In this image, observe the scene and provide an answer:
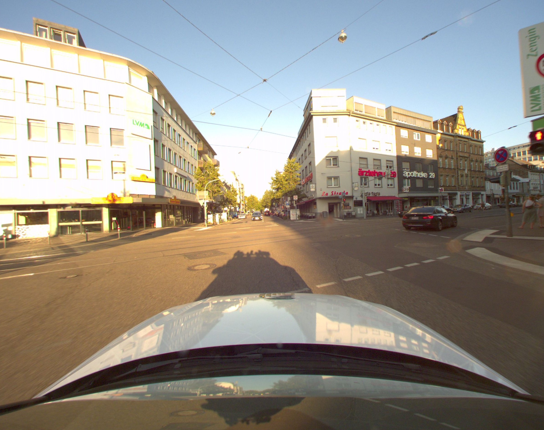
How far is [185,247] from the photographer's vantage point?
9.73m

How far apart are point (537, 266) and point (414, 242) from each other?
158 inches

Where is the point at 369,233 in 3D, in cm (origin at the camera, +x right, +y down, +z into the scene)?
(529, 99, 1190)

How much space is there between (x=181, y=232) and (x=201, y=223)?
57.3ft

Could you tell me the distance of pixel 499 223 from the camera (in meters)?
15.4

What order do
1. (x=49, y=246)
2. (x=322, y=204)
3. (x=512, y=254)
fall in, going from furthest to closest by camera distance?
(x=322, y=204)
(x=49, y=246)
(x=512, y=254)

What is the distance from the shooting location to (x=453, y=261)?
5809mm

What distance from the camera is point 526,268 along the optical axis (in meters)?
4.96

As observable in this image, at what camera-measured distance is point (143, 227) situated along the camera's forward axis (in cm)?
2319

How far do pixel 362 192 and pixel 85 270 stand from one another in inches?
1369

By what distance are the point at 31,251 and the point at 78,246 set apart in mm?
1794

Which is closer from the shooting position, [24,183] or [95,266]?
[95,266]

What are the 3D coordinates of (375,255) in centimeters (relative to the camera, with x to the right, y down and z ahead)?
(319, 122, 679)

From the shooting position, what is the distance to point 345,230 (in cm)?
1444

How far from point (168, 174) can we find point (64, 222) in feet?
35.5

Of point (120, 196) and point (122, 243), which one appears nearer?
point (122, 243)

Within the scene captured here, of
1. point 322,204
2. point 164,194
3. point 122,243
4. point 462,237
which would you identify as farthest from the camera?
point 322,204

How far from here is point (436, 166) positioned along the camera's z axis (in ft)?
144

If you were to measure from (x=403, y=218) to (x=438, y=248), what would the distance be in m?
5.61

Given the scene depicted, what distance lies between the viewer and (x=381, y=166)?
37.1m

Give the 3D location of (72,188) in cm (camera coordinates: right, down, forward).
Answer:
(-1727, -233, 1922)

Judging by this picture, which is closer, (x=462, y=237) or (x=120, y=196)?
(x=462, y=237)

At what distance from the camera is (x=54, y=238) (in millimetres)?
17251
